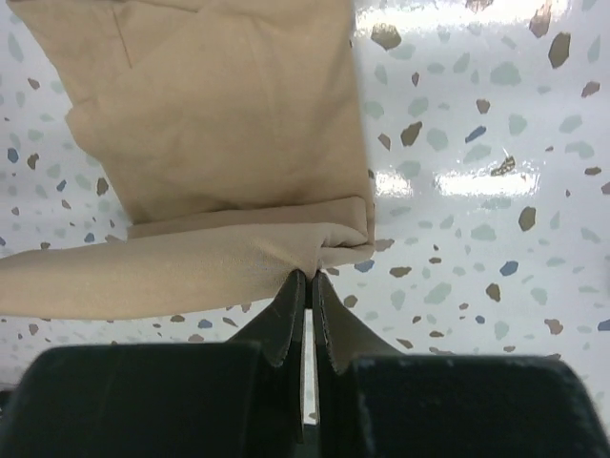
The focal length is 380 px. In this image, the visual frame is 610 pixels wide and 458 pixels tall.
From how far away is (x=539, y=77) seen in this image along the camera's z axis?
25.0 centimetres

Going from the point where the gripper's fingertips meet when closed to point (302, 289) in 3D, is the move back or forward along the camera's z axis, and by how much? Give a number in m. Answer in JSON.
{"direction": "back", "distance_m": 0.027}

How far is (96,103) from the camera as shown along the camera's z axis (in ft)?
1.049

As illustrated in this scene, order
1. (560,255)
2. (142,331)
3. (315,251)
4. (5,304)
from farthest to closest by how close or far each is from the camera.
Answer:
(142,331)
(560,255)
(5,304)
(315,251)

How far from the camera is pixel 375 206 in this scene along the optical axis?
1.023 ft

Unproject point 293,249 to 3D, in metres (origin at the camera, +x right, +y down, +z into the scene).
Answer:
(-0.007, 0.005, 0.142)

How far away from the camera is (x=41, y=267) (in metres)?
0.187

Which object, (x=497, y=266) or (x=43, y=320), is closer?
(x=497, y=266)

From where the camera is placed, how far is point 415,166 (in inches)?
11.48

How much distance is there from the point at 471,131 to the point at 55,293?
0.280 metres

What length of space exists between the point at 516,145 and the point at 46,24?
14.82 inches

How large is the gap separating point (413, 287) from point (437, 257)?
3.7 cm

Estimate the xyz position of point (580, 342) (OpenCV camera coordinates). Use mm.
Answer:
(238, 95, 329)

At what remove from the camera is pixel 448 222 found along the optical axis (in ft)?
1.004

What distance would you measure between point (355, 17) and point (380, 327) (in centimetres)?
26.5

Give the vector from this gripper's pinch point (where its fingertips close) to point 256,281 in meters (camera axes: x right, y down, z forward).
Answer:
(-0.021, 0.001, 0.002)

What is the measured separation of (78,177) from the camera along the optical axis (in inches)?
14.06

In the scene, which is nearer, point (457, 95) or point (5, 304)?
point (5, 304)

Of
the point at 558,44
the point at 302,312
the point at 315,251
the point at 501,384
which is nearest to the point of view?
the point at 501,384

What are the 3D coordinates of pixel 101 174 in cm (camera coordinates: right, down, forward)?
(-19.9, -5.7, 35.0)

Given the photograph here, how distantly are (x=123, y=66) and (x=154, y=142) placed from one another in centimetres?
6.3

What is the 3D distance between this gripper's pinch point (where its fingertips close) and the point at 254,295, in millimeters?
27

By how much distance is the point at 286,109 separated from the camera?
0.291m

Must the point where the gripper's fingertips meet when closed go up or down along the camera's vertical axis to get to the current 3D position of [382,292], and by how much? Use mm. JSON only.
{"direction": "down", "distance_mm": 35}

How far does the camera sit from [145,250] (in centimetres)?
16.7

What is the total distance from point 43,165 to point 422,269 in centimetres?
37.1

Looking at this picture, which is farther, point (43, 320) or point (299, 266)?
point (43, 320)
